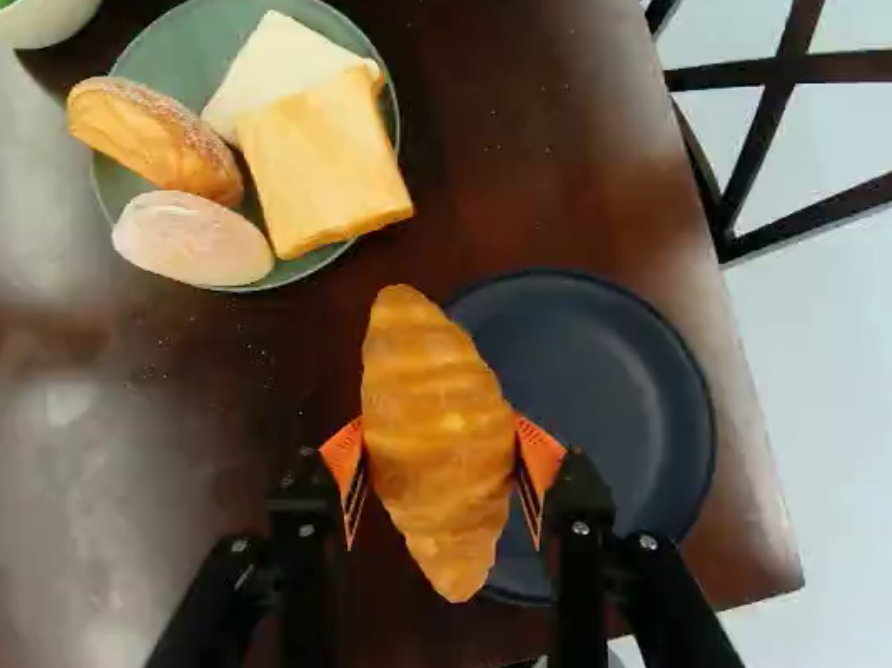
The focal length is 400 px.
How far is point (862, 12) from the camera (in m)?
1.027
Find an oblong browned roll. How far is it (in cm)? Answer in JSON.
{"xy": [154, 139], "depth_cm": 27.9}
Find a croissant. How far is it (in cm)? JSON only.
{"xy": [436, 433], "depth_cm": 15.3}
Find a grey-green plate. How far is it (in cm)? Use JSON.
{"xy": [159, 62], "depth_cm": 33.1}
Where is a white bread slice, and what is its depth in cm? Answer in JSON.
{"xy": [276, 62], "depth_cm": 31.4}
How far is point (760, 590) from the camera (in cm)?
31.2
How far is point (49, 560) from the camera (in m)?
0.329
